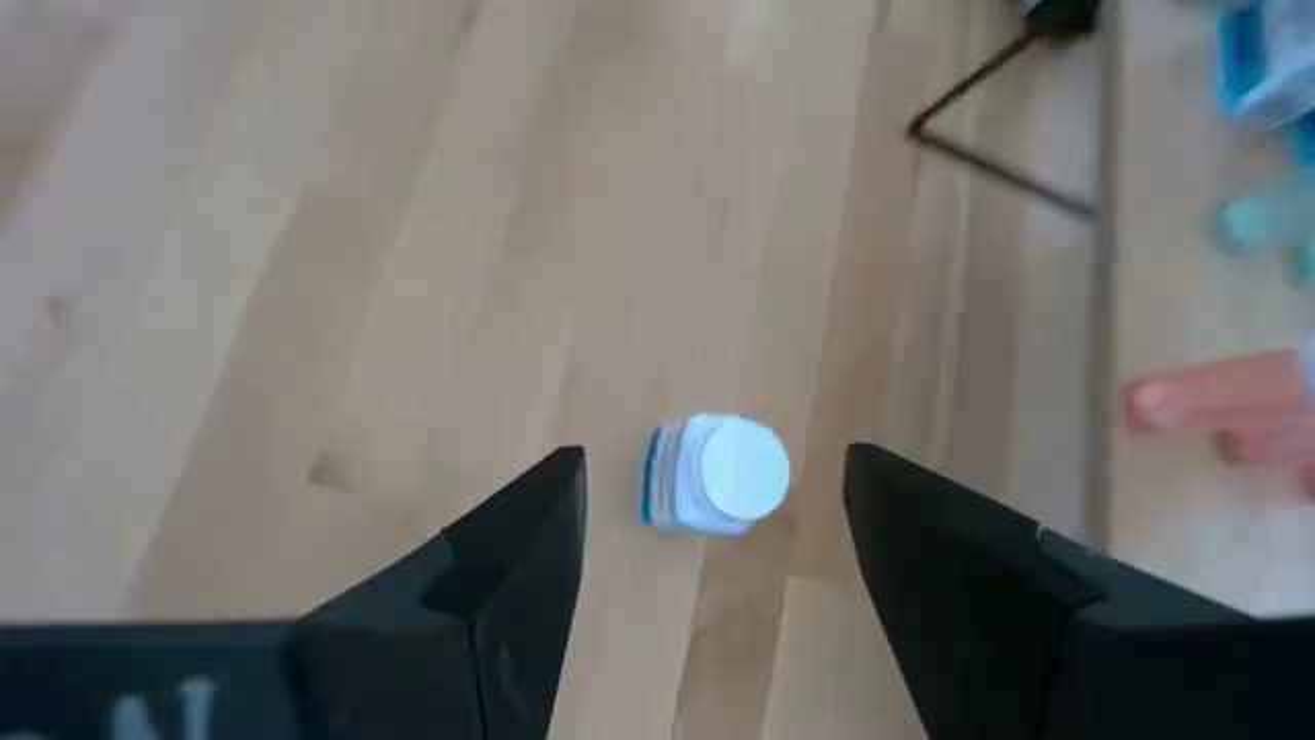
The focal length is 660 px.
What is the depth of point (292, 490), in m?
0.283
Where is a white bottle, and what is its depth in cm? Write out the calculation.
Location: (714, 475)
Edge pixels: (711, 533), (720, 416)
Size in pixels = √((720 − 711)² + (533 − 416)²) = 117 px
Actual size ≈ 4.8 cm
Distance from the camera = focal length × actual size ÷ size in pixels = 660 × 4.8 ÷ 117 = 27.1 cm
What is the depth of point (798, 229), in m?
0.397
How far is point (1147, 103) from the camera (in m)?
0.289
